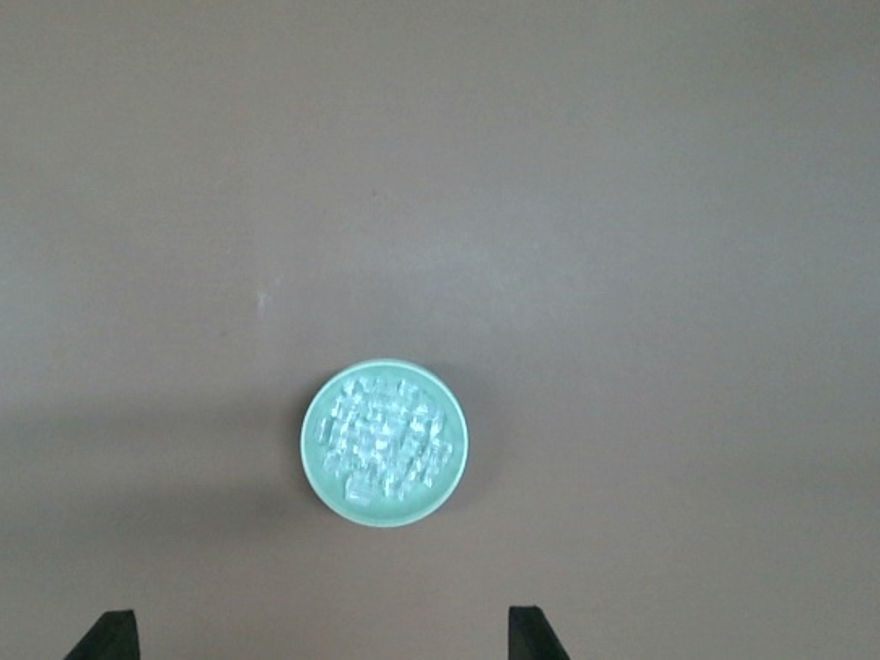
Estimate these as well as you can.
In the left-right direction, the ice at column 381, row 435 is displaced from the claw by 3 centimeters right.
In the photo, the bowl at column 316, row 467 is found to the left of the gripper.
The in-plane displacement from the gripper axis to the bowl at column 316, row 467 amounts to 3 centimeters left and 5 centimeters down.
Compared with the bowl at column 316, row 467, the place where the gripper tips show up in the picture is lower.
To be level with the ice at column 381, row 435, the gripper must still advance 37 centimeters.
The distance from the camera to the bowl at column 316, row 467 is 52 centimeters.
